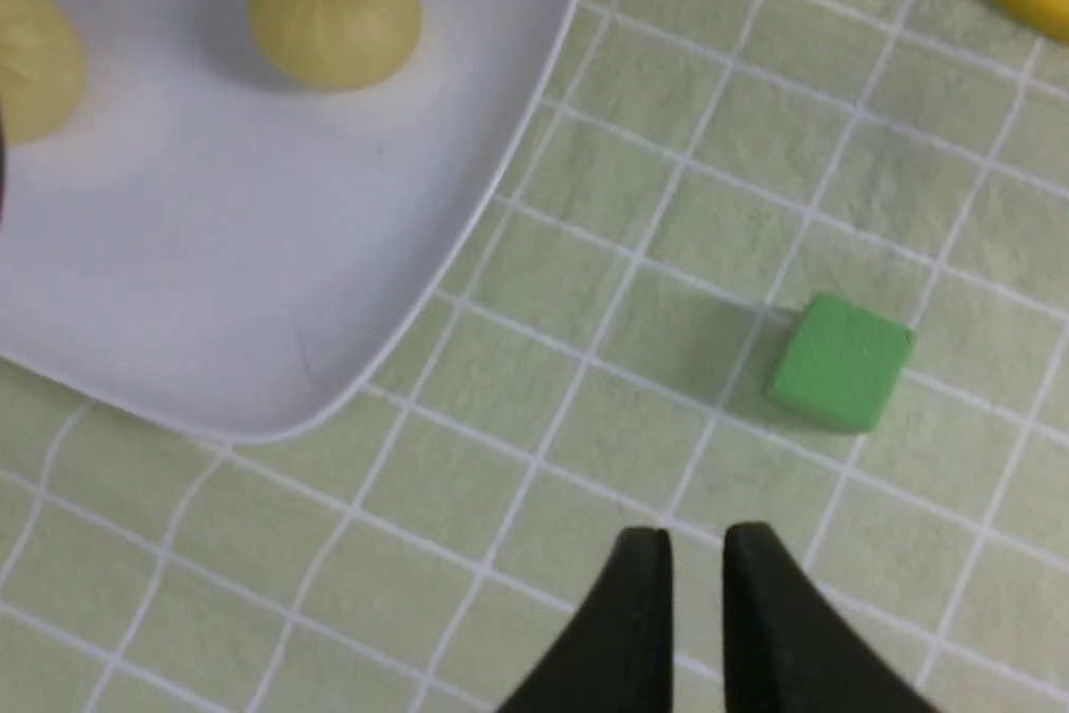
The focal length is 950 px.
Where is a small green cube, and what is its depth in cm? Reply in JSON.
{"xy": [840, 363], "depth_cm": 29.1}
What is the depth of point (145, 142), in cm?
33.9
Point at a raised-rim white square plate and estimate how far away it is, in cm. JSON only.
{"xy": [241, 211], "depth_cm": 33.4}
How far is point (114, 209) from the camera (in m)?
0.34
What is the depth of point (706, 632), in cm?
31.3
